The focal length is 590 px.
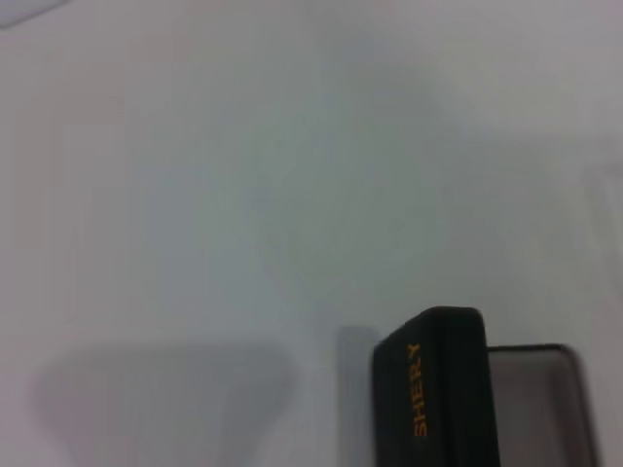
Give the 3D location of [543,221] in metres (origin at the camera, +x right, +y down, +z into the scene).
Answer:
(0.145, -0.009, 0.362)

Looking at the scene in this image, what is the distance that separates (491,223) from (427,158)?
0.057m

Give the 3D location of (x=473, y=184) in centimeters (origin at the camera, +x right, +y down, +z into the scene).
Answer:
(10.5, -3.2, 37.1)

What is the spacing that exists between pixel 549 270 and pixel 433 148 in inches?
4.04

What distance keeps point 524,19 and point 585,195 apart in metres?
0.136

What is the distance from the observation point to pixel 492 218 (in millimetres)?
363

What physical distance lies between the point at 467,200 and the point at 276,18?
0.185 meters

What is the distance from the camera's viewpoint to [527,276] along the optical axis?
35.0 centimetres

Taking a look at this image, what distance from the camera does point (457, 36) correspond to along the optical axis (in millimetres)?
412

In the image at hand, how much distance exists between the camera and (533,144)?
380mm

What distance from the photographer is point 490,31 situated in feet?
1.356

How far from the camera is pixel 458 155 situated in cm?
37.9

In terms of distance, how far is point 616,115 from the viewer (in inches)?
15.18

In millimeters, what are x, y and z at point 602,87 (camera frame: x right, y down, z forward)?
(195, -98, 394)

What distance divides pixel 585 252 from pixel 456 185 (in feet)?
0.278

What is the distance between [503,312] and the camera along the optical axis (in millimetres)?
342

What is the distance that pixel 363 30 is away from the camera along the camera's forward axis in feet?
1.361

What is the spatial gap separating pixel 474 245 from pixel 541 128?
0.094 m
